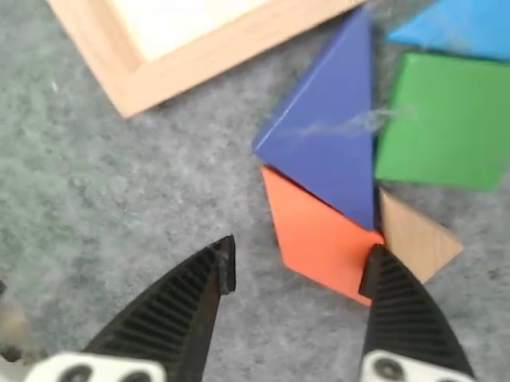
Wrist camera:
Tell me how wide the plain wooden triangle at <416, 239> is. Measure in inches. 0.6 in.
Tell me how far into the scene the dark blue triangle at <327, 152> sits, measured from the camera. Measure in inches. 4.0 in.
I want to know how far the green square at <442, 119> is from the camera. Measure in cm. 9.7 cm.
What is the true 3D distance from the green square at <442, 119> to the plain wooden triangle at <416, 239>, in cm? 3.9 cm.
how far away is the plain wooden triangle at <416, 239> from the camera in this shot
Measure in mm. 114 mm.
